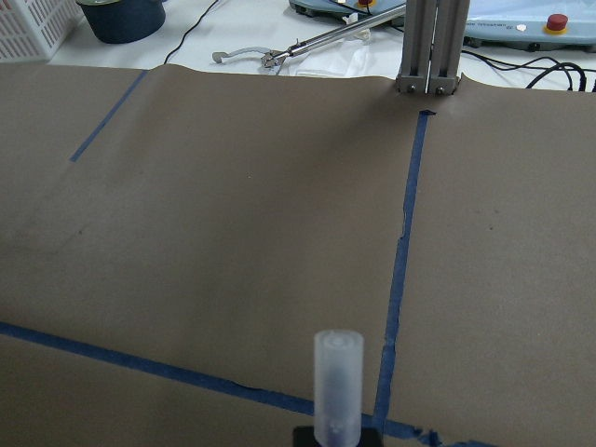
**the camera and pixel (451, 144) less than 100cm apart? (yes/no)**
yes

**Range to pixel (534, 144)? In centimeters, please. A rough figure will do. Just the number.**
44

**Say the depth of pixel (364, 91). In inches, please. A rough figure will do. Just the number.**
21

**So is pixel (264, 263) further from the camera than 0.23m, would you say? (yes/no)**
yes

